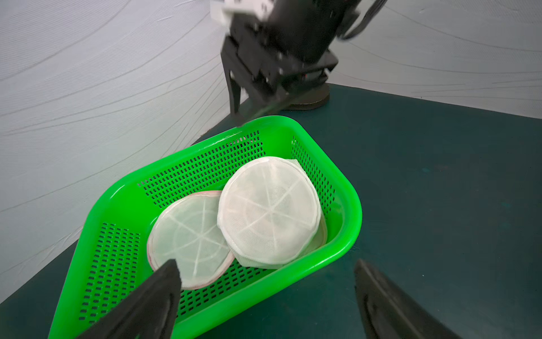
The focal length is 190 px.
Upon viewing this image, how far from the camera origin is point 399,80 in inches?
19.87

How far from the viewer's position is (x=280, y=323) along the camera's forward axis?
0.244 meters

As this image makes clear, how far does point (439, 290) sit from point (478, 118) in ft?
1.169

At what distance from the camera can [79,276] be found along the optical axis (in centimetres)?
23.8

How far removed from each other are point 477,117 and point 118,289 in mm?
706

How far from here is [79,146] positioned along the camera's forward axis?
366 mm

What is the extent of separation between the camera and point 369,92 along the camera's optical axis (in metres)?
0.516

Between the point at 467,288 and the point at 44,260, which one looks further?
the point at 44,260

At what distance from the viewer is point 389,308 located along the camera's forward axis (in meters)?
0.070

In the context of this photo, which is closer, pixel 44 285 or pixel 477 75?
pixel 44 285

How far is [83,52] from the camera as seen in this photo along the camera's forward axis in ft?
1.078

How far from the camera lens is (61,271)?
35.0 cm

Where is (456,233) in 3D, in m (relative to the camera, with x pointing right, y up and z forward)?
(0.268, -0.093, 0.269)

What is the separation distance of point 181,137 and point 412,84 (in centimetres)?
62.7

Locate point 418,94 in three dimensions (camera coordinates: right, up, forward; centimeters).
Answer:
(39.2, 16.9, 49.3)

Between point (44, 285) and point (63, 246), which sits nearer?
point (44, 285)

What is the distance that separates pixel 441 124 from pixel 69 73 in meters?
0.711

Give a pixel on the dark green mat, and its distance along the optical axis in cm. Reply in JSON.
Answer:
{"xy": [440, 205], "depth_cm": 29.7}
